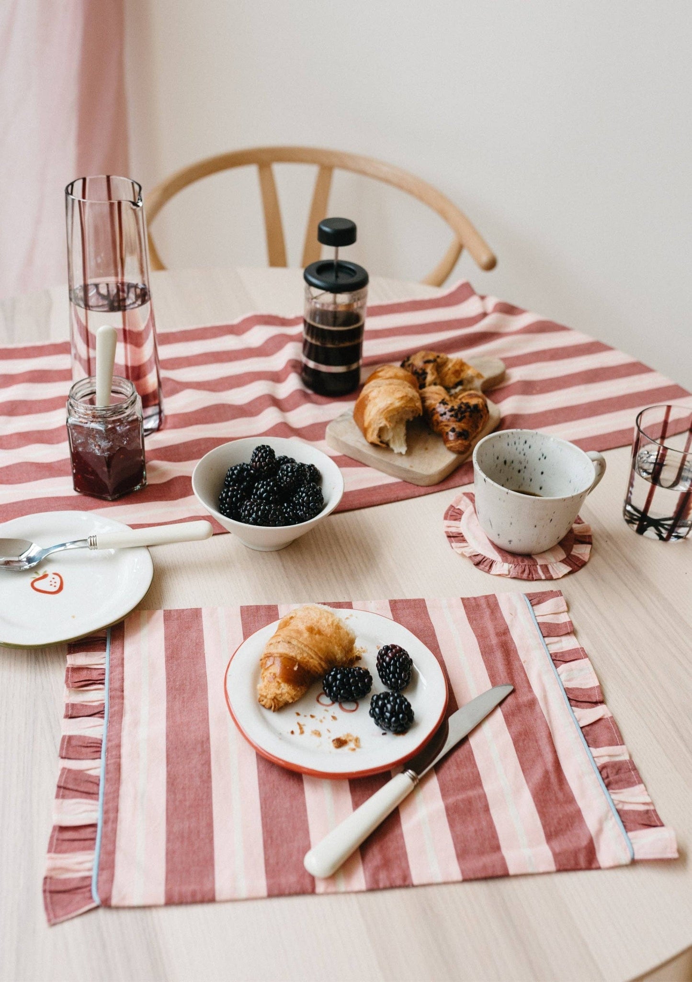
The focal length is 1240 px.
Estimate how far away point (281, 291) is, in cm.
167.8
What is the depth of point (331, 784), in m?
0.948
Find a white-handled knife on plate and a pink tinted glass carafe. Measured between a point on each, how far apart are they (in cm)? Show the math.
White-handled knife on plate: pixel (399, 786), depth ≈ 93.8 cm
Pink tinted glass carafe: pixel (112, 283), depth ≈ 129.6 cm
Difference in the image plane ≈ 52.3 cm
Depth difference = 129.6 - 93.8 = 35.8 cm
Distance = sqrt(difference in the image plane^2 + depth difference^2) = sqrt(52.3^2 + 35.8^2) = 63.4 cm
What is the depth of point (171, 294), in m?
1.658
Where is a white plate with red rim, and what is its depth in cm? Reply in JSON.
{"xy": [342, 723], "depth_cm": 98.5}
